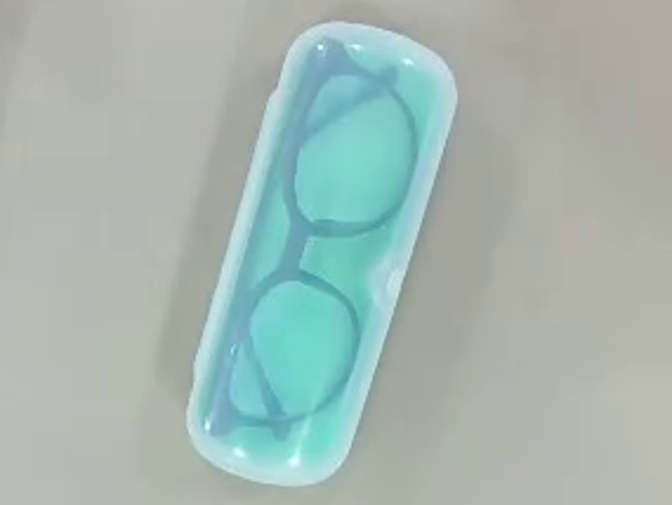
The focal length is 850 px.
The span of the green case @ [319, 253] from edge to edge is 6.3 cm.
At its longest, the green case @ [319, 253] measures roughly 17.0 cm.
The camera is separated from the green case @ [319, 253] by 29.4 cm.
